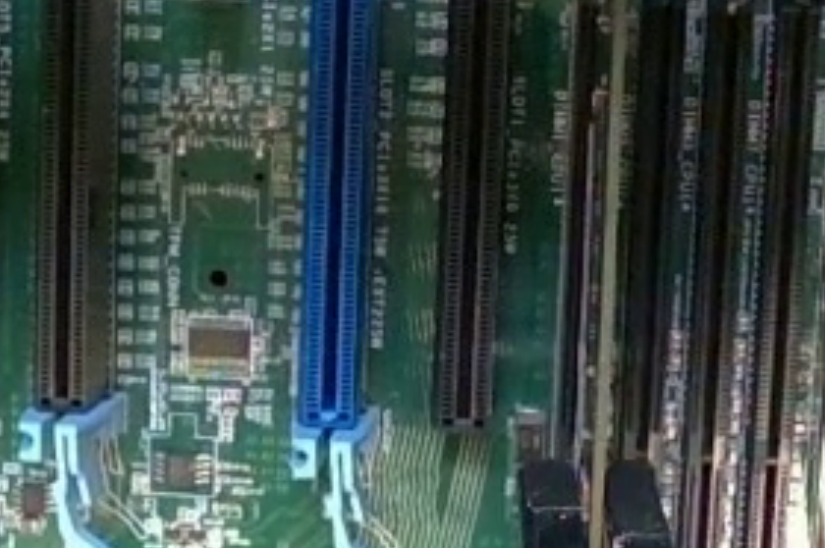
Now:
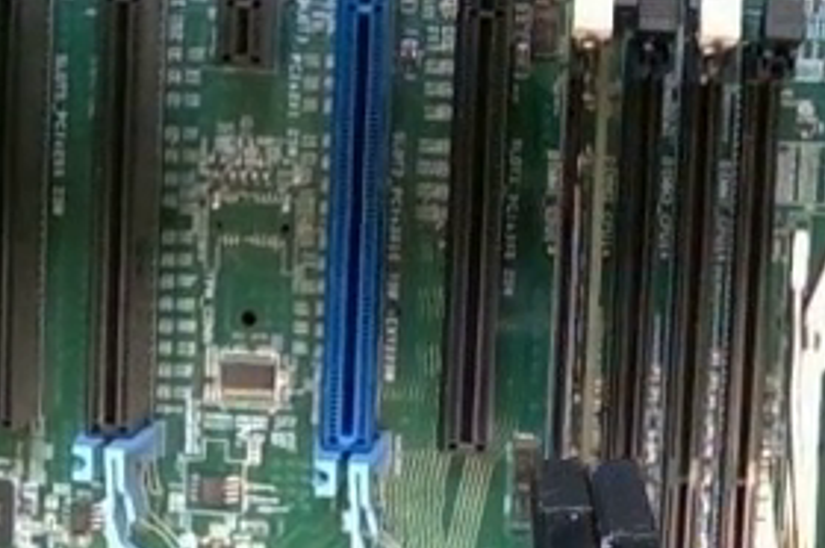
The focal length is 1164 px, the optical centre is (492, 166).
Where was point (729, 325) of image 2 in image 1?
[758, 286]
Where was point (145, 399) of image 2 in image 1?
[103, 369]
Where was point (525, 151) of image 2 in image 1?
[530, 90]
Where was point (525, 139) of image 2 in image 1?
[530, 77]
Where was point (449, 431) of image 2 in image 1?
[443, 405]
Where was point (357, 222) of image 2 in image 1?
[339, 170]
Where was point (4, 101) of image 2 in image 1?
out of view
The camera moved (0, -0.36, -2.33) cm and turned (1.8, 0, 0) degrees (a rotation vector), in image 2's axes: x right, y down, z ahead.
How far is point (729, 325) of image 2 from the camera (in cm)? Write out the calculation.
Match in image 1: (758, 286)
Lens distortion: small
Corrected for the turn = (758, 286) rotated by (-1.8, 0, 0) degrees = (759, 323)
Disparity in x = 759 - 729 = 30 px
Pixels from centre = 759 - 492 = 267 px
Depth = (focal length · move right - pixels from centre · move ahead) / disparity = (1164 · 0 - 267 · (-2.33)) / 30 = (0 - (-622.11)) / 30 = 622.11 / 30 = 20.7 cm
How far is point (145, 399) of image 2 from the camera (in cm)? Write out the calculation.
Match in image 1: (103, 369)
Lens distortion: small
Corrected for the turn = (103, 369) rotated by (-1.8, 0, 0) degrees = (101, 407)
Disparity in x = 101 - 145 = -44 px
Pixels from centre = 101 - 492 = -391 px
Depth = (focal length · move right - pixels from centre · move ahead) / disparity = (1164 · 0 - (-391) · (-2.33)) / (-44) = (0 - 911.03) / (-44) = -911.03 / (-44) = 20.7 cm
